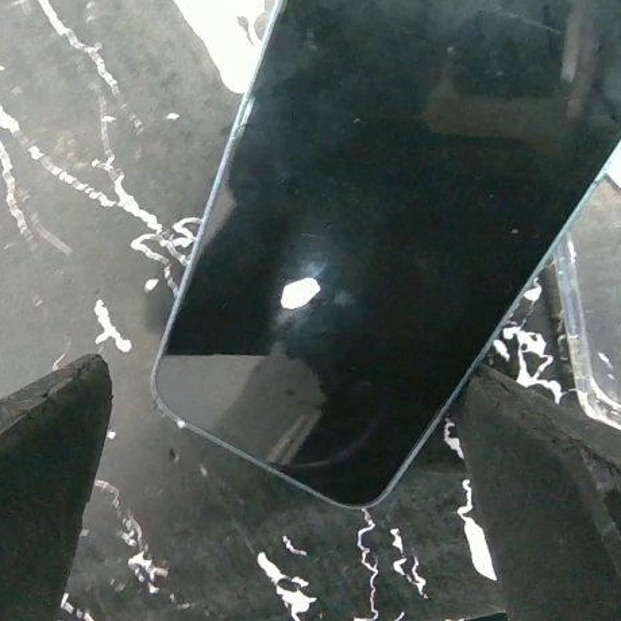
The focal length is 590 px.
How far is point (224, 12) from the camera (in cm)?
12.9
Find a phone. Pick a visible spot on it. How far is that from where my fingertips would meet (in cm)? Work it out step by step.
Where the fingertips would meet: at (279, 372), depth: about 14.9 cm
Phone: at (448, 97), depth: about 11.0 cm
Forward = object depth - fingertip depth = 11.0 - 14.9 = -3.9 cm
Right of the fingertips: about 3.3 cm
Down from the fingertips: about -5.7 cm
Total distance = sqrt(forward^2 + right^2 + down^2) = sqrt((-3.9)^2 + 3.3^2 + (-5.7)^2) = 7.7 cm
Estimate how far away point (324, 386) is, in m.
0.143
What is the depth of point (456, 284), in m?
0.126
